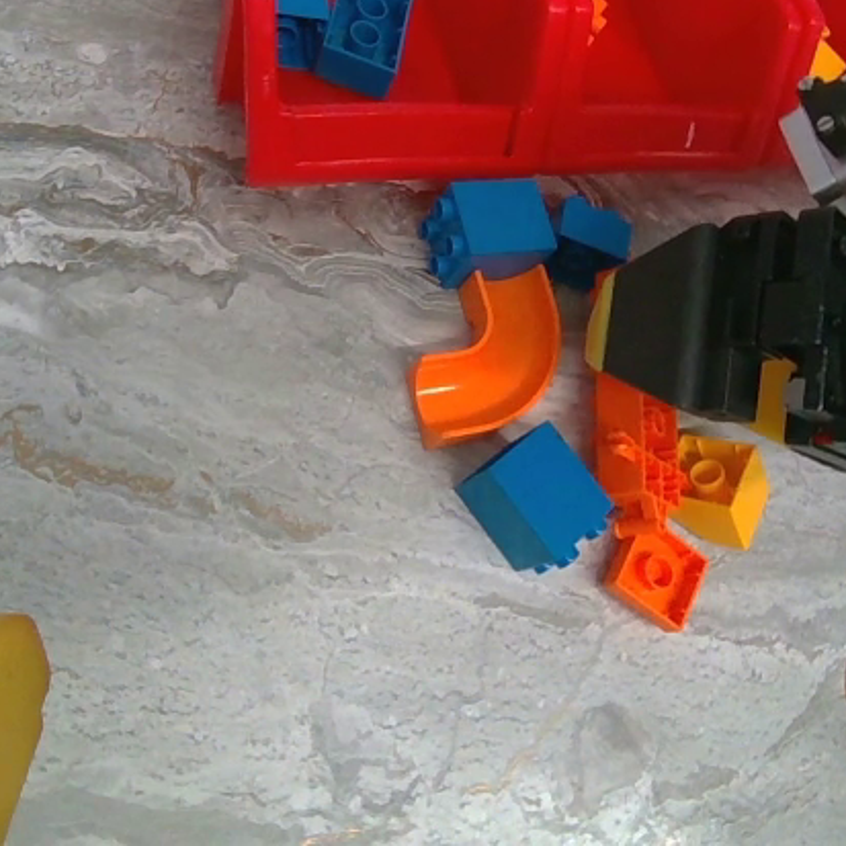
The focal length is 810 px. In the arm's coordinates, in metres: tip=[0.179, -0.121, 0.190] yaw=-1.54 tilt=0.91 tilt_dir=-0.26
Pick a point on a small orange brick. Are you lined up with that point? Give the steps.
Small orange brick: at (656, 574)
Where the gripper would land, going straight down: (238, 688)
Gap right in the image ≈ 0.150 m
Gap up in the image ≈ 0.041 m
Image right, in the arm's axes = (cos(yaw), sin(yaw)) = (cos(-1.54), sin(-1.54)) = (0.031, -1.000)
Image up, in the arm's axes = (-sin(yaw), cos(yaw)) = (1.000, 0.031)
Move = gap right * image right + gap up * image up = 0.150 * (0.031, -1.000) + 0.041 * (1.000, 0.031) = (0.046, -0.149) m
Goal = tip + move = (0.179, -0.121) + (0.046, -0.149) = (0.225, -0.270) m
Length of the move = sqrt(0.046^2 + (-0.149)^2) = 0.156 m
Lined up (within 0.02 m)? 0.156 >= 0.02, so no
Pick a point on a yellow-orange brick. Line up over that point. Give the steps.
Yellow-orange brick: at (720, 488)
Where the gripper would land, going straight down: (238, 688)
Gap right in the image ≈ 0.171 m
Gap up in the image ≈ 0.073 m
Image right, in the arm's axes = (cos(yaw), sin(yaw)) = (cos(-1.54), sin(-1.54)) = (0.031, -1.000)
Image up, in the arm's axes = (-sin(yaw), cos(yaw)) = (1.000, 0.031)
Move = gap right * image right + gap up * image up = 0.171 * (0.031, -1.000) + 0.073 * (1.000, 0.031) = (0.078, -0.169) m
Goal = tip + move = (0.179, -0.121) + (0.078, -0.169) = (0.257, -0.290) m
Length of the move = sqrt(0.078^2 + (-0.169)^2) = 0.186 m
Lined up before moving (within 0.02 m)? 0.186 >= 0.02, so no
